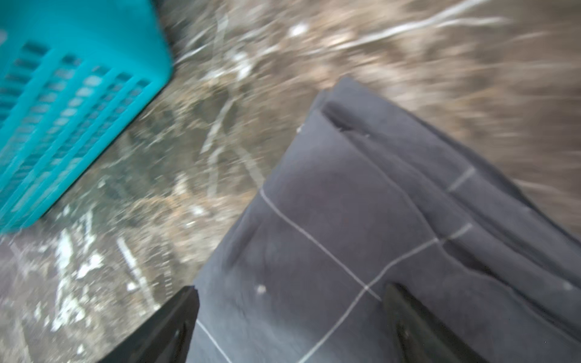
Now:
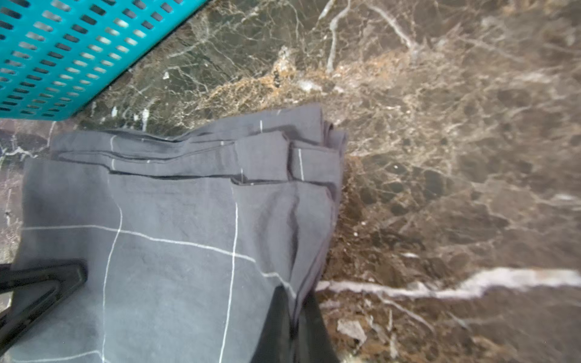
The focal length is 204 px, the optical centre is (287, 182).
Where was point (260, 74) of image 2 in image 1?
[166, 194]
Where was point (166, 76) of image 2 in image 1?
[102, 184]
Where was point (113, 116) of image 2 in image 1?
[65, 214]
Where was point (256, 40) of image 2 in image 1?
[162, 163]
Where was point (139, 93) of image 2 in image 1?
[84, 196]
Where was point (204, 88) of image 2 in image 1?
[129, 199]
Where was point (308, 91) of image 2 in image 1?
[199, 214]
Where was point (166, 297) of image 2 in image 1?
out of view
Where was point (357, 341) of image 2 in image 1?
out of view
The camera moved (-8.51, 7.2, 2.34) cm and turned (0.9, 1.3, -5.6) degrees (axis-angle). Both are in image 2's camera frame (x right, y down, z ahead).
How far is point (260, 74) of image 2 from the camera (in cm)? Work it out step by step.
In image 1: (166, 194)
Lens distortion: small, but non-square pixels can throw off triangulation
Depth ≈ 14.2 cm
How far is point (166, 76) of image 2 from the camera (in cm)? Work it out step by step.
In image 1: (102, 184)
Lens distortion: small, but non-square pixels can throw off triangulation
Depth ≈ 17.6 cm
